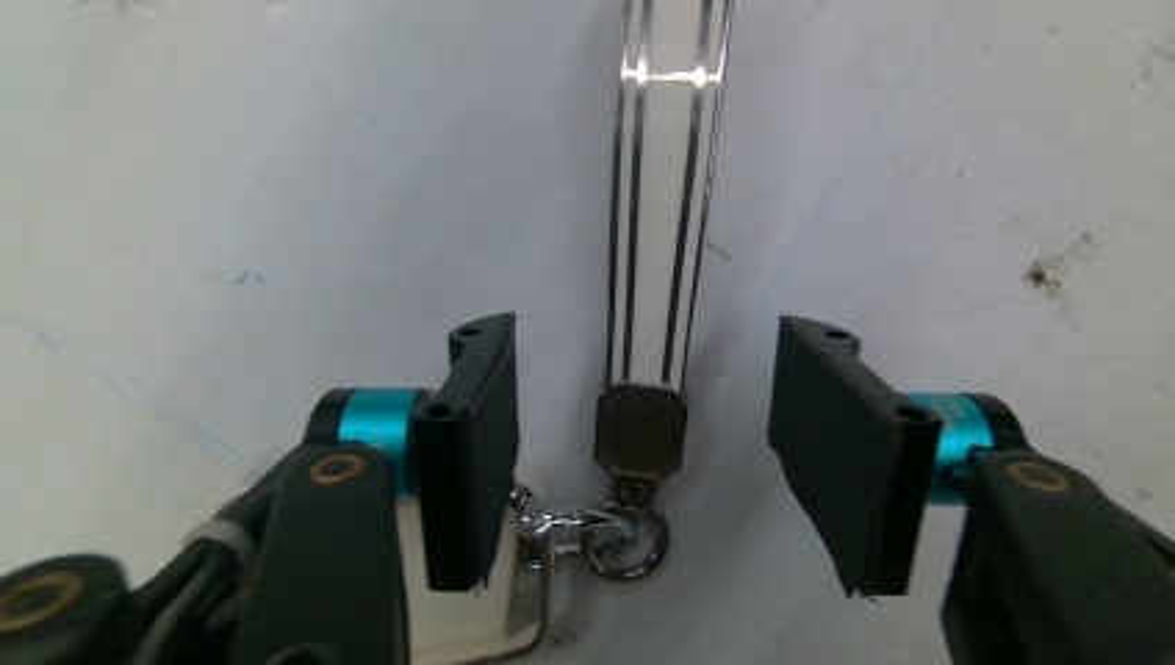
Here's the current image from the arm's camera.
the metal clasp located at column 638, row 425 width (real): 1.6 cm
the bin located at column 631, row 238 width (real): not in frame
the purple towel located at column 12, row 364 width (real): not found
